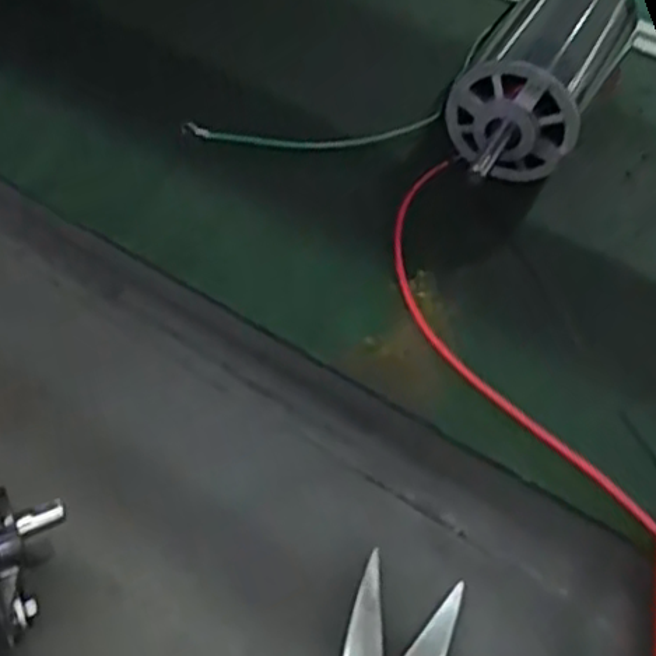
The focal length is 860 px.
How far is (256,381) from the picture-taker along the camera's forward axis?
1.367 feet

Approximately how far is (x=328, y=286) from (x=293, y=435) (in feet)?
0.331

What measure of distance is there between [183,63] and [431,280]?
53.3 centimetres

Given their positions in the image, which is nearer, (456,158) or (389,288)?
(389,288)

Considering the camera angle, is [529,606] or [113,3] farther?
[113,3]

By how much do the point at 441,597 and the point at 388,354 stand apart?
12.8 centimetres

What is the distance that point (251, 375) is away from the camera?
0.417 metres

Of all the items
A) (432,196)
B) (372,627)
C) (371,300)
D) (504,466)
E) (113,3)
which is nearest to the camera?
(372,627)

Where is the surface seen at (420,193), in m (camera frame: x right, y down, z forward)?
(0.056, -0.082, 0.527)

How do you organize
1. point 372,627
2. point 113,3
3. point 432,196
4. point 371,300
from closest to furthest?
1. point 372,627
2. point 371,300
3. point 432,196
4. point 113,3

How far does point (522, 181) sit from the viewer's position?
55.0 cm

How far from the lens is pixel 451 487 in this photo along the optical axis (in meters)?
0.399

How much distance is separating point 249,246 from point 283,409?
0.110 meters

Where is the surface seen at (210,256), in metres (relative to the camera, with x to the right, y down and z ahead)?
(-0.066, -0.040, 0.479)

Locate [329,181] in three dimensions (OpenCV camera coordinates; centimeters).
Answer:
(0.1, -9.0, 52.4)

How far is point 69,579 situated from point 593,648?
214 millimetres

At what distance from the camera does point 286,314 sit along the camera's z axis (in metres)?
0.455

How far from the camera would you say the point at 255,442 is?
0.396 metres

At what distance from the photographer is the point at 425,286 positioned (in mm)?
486

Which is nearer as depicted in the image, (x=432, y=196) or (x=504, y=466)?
(x=504, y=466)

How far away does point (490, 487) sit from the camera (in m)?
0.399

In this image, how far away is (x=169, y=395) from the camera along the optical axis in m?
0.407

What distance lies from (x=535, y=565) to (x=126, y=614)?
0.171 m
